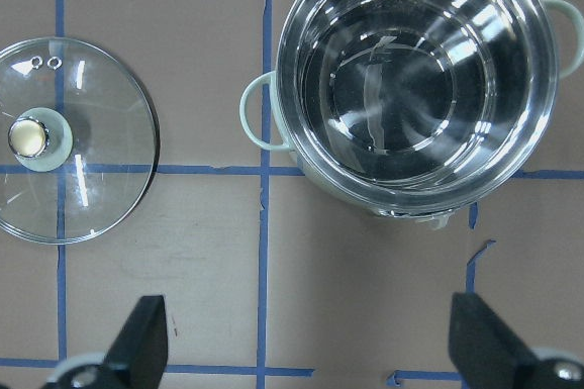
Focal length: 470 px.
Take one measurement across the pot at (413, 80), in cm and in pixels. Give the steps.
Real span: about 23.8 cm
Opposite edges: (294, 5), (537, 143)
Span in pixels = sqrt((537 - 294)^2 + (143 - 5)^2) = 279 px
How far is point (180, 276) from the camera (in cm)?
55.8
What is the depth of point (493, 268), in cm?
54.6
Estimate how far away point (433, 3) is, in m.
0.454
